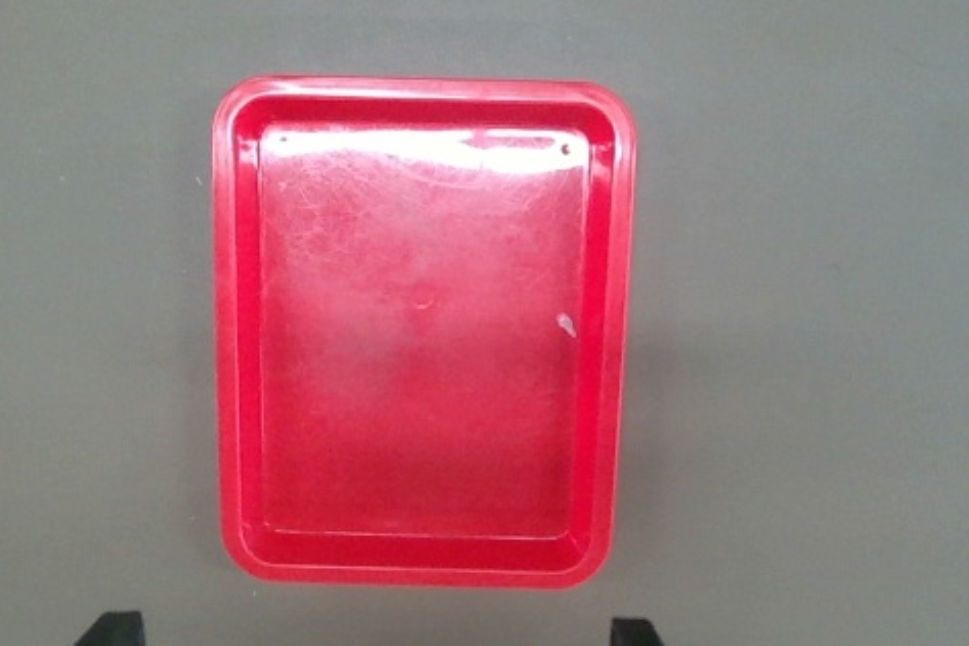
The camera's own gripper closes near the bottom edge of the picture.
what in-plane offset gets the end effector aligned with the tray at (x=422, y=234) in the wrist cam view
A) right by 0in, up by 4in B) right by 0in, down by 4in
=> A
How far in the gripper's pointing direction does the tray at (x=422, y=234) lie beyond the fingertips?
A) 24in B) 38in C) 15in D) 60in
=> C
